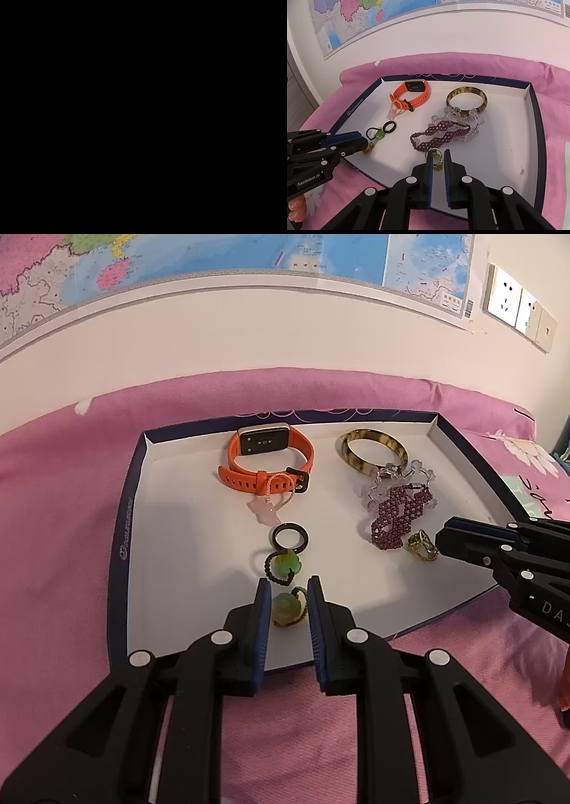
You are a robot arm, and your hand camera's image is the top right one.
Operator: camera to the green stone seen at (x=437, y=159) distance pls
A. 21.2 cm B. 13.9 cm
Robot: B
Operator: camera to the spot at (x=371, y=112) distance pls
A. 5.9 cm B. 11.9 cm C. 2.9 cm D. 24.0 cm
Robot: D
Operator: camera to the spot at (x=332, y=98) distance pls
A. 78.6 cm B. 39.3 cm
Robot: B
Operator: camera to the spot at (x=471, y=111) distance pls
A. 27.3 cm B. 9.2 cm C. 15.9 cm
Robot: C
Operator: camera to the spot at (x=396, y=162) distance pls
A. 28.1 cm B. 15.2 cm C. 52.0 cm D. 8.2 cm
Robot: B
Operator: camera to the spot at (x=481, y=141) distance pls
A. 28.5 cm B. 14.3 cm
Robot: B
